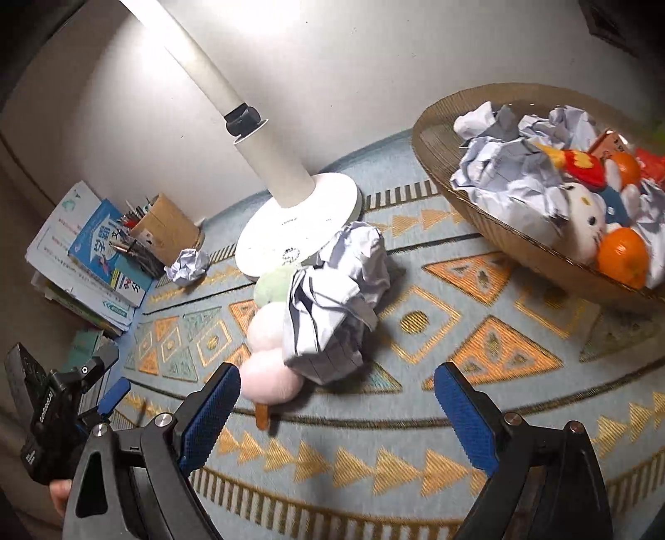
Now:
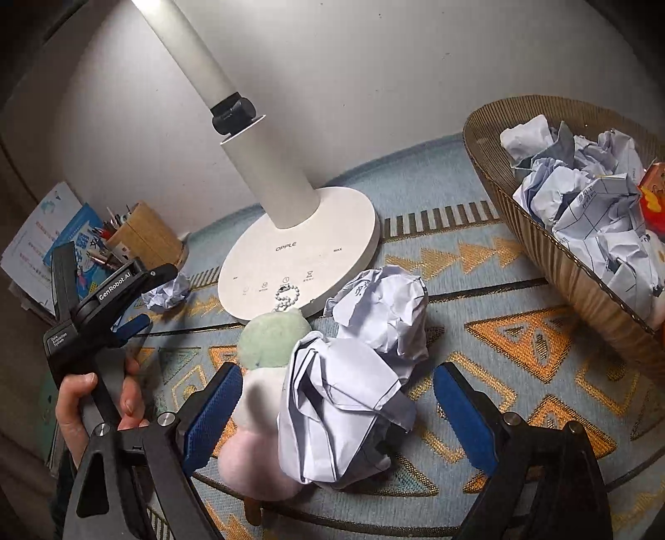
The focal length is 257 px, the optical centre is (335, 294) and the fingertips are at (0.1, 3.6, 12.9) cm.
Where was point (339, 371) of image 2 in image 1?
[321, 283]
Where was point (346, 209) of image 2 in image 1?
[335, 189]
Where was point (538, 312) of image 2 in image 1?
[482, 256]
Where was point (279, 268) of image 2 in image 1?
[284, 237]
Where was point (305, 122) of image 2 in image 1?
[300, 121]
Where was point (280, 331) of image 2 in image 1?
[285, 276]
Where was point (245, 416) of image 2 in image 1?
[257, 340]
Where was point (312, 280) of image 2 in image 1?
[309, 242]
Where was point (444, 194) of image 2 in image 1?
[415, 173]
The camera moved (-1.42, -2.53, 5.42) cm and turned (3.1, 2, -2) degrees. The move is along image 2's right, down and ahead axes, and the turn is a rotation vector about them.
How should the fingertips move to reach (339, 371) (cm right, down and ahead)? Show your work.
In image 1: (321, 283)
Lens distortion: small
Corrected for the turn = (321, 283) rotated by (-3.1, -2, 2) degrees = (312, 296)
Disparity in y = 296 - 371 = -75 px
Pixels from centre = 296 - 294 = 2 px
Depth = (focal length * move down - pixels from centre * move ahead) / disparity = (257 * (-2.53) - 2 * 5.42) / (-75) = (-650.21 - 10.84) / (-75) = -661.05 / (-75) = 8.8 cm
Right of the camera = (x - centre x) * depth / focal length = (339 - 335) * 8.8 / 257 = 0.1 cm
Down from the camera = (y - centre y) * depth / focal length = (371 - 294) * 8.8 / 257 = 2.6 cm
From the fingertips = (right, down, depth) - fingertips = (0.1, 2.6, 8.8) - (0.1, 3.6, 12.9) = (0.0, -1.0, -4.1) cm
Between the fingers? no
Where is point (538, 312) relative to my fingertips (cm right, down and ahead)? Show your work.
In image 1: (482, 256)
Lens distortion: too large to triangulate
Depth ~ 11.0 cm
Right of the camera ~ 11.4 cm
Down from the camera ~ 1.0 cm
From the fingertips = (right, down, depth) - fingertips = (11.4, 1.0, 11.0) - (0.1, 3.6, 12.9) = (11.3, -2.6, -1.9) cm
Between the fingers? no
